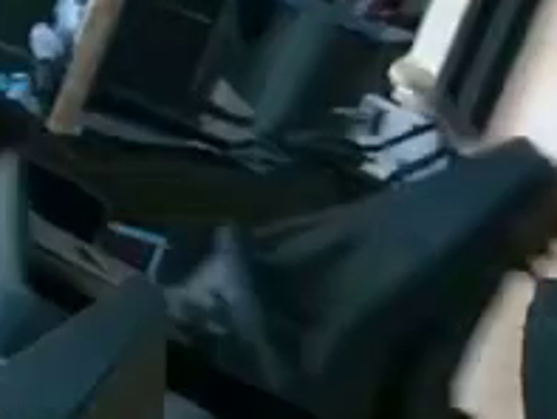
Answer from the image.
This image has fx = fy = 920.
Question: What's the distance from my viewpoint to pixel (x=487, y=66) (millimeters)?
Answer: 684

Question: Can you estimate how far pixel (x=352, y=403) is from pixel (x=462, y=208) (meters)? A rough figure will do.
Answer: 0.05

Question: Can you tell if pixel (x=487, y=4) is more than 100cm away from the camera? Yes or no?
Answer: No.

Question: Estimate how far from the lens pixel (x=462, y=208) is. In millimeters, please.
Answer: 212

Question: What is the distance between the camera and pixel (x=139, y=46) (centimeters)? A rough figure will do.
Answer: 378

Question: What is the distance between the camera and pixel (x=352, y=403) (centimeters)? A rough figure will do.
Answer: 21

